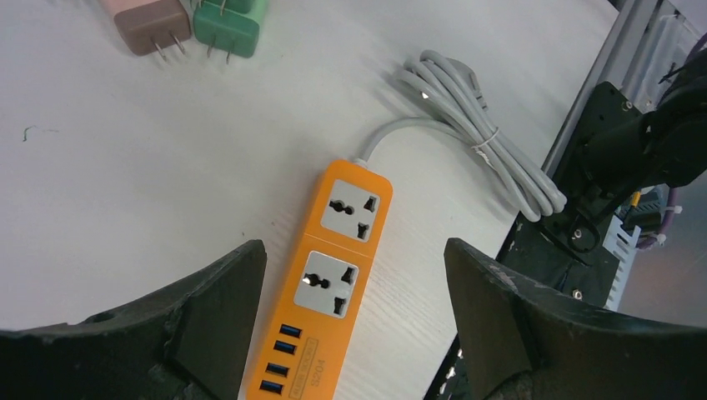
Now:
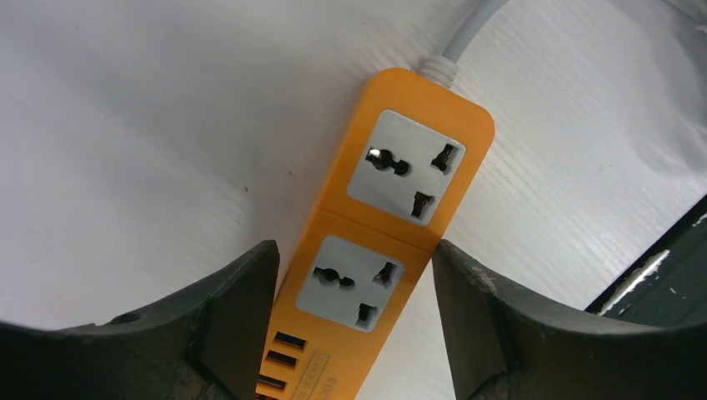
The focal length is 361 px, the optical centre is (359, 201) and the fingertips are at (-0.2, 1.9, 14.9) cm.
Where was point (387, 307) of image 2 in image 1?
[351, 298]
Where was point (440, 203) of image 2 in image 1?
[372, 229]
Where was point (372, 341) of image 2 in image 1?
[345, 325]
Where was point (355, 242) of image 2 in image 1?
[328, 254]
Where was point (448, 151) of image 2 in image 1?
[371, 200]
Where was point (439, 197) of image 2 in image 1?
[371, 225]
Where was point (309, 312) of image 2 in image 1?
[303, 306]
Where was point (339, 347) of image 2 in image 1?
[324, 333]
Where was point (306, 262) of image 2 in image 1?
[299, 269]
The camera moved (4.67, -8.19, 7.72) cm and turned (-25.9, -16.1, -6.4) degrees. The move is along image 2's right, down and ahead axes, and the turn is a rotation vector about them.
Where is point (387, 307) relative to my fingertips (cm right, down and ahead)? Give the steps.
Same point in image 1: (351, 298)
Lens distortion: small
With the camera's turn undone = (351, 298) rotated by (25.9, 16.1, 6.4) degrees = (454, 136)
Parallax in y = 136 - 307 = -171 px
Pixels from centre = 136 - 201 = -65 px
Depth = (focal length * move down - pixels from centre * move ahead) / parallax = (361 * (-8.19) - (-65) * 7.72) / (-171) = (-2956.59 - (-501.8)) / (-171) = -2454.79 / (-171) = 14.4 cm
Right of the camera = (x - centre x) * depth / focal length = (387 - 359) * 14.4 / 361 = 1.1 cm
Down from the camera = (y - centre y) * depth / focal length = (307 - 201) * 14.4 / 361 = 4.2 cm
Offset = (right, down, depth) - fingertips = (1.1, 4.2, 14.4) - (-0.2, 1.9, 14.9) = (1.3, 2.3, -0.5) cm
Would closing now pinch that exact spot? maybe
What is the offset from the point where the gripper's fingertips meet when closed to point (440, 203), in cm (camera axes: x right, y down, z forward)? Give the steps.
Same point in image 1: (372, 229)
Lens distortion: small
With the camera's turn undone = (372, 229) rotated by (25.9, 16.1, 6.4) degrees = (490, 63)
Parallax in y = 63 - 203 = -140 px
Pixels from centre = 63 - 201 = -138 px
Depth = (focal length * move down - pixels from centre * move ahead) / parallax = (361 * (-8.19) - (-138) * 7.72) / (-140) = (-2956.59 - (-1065.36)) / (-140) = -1891.23 / (-140) = 13.5 cm
Right of the camera = (x - centre x) * depth / focal length = (440 - 359) * 13.5 / 361 = 3.0 cm
Down from the camera = (y - centre y) * depth / focal length = (203 - 201) * 13.5 / 361 = 0.1 cm
Offset = (right, down, depth) - fingertips = (3.0, 0.1, 13.5) - (-0.2, 1.9, 14.9) = (3.2, -1.8, -1.4) cm
Would closing now pinch that exact spot? no
